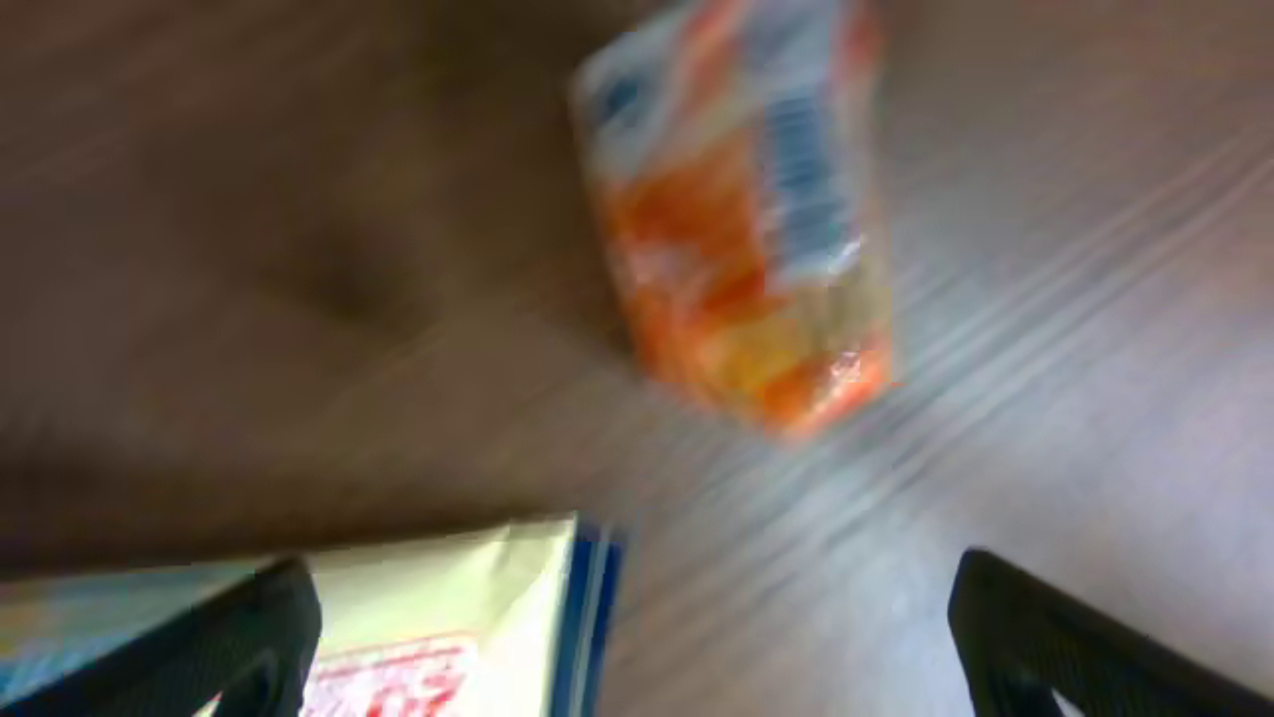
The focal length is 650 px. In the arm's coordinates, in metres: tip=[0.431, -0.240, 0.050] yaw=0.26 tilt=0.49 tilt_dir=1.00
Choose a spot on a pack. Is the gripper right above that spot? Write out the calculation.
Pack: at (747, 220)
Spot straight below the gripper: (540, 474)
Gap right in the picture ≈ 0.024 m
Gap up in the picture ≈ 0.055 m
Picture right, in the arm's axes = (cos(yaw), sin(yaw)) = (cos(0.26), sin(0.26)) = (0.966, 0.257)
Picture up, in the arm's axes = (-sin(yaw), cos(yaw)) = (-0.257, 0.966)
Move = gap right × picture right + gap up × picture up = 0.024 × (0.966, 0.257) + 0.055 × (-0.257, 0.966) = (0.009, 0.059) m
New position = tip + move = (0.431, -0.240) + (0.009, 0.059) = (0.440, -0.181) m
Length of the move = √(0.009² + 0.059²) = 0.060 m
Lined up (within 0.02 m)? 0.060 ≥ 0.02, so no
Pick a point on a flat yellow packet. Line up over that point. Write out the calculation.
Flat yellow packet: at (440, 618)
Spot straight below the gripper: (540, 474)
Gap right in the picture ≈ -0.023 m
Gap up in the picture ≈ -0.022 m
Picture right, in the arm's axes = (cos(yaw), sin(yaw)) = (cos(0.26), sin(0.26)) = (0.966, 0.257)
Picture up, in the arm's axes = (-sin(yaw), cos(yaw)) = (-0.257, 0.966)
Move = gap right × picture right + gap up × picture up = -0.023 × (0.966, 0.257) + (-0.022) × (-0.257, 0.966) = (-0.017, -0.027) m
New position = tip + move = (0.431, -0.240) + (-0.017, -0.027) = (0.414, -0.267) m
Length of the move = √((-0.017)² + (-0.027)²) = 0.032 m
Lined up to begin with (within 0.02 m)? 0.032 ≥ 0.02, so no
